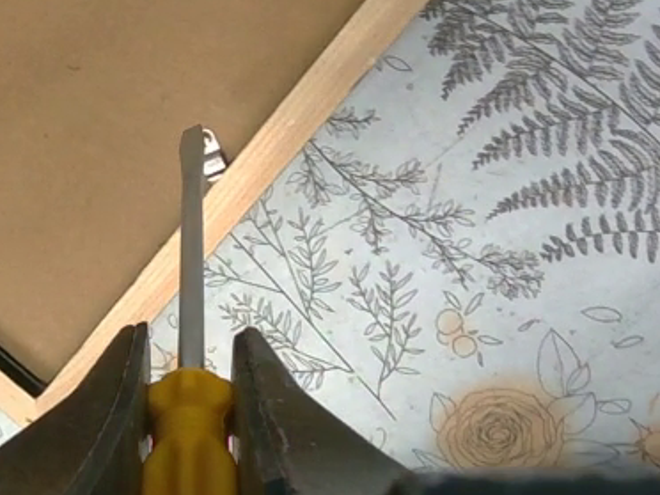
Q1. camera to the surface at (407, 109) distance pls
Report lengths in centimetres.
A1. I'd estimate 26 centimetres.

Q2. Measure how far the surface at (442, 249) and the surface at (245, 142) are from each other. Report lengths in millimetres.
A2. Close to 77 millimetres.

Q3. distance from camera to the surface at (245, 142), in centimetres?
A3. It's 26 centimetres away.

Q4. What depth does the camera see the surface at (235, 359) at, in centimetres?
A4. I'd estimate 12 centimetres.

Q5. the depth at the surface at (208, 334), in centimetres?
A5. Approximately 29 centimetres.

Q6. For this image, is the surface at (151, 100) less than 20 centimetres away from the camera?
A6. no

